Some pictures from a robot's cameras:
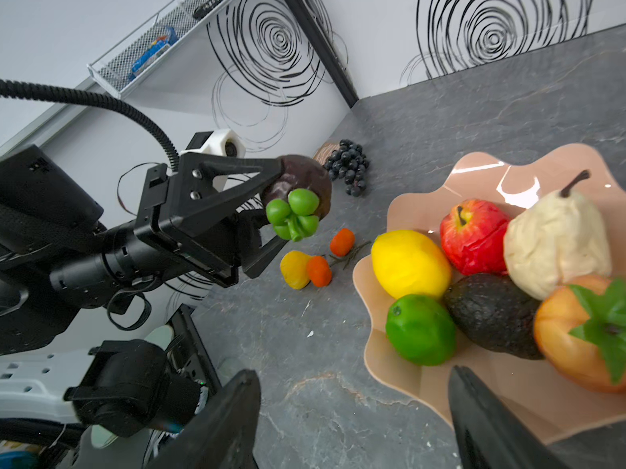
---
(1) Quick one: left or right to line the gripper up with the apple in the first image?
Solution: Right.
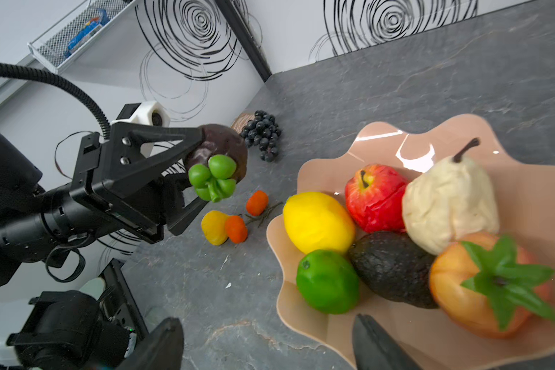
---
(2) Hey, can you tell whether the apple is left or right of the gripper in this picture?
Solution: Right.
